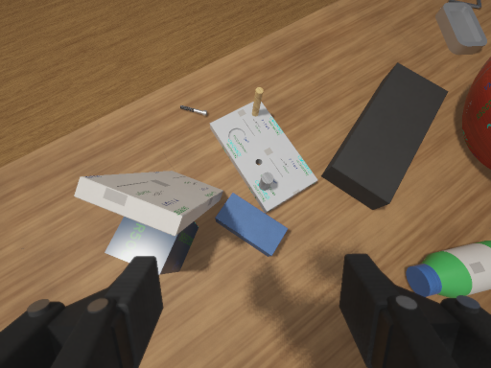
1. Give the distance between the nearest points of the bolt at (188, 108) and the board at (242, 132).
0.6in
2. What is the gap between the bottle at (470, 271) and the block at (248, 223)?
5.3in
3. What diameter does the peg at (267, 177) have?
0.5in
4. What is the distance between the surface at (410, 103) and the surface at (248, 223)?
9.7in
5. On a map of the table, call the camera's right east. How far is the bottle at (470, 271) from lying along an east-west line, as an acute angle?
12°
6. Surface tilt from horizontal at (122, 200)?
23°
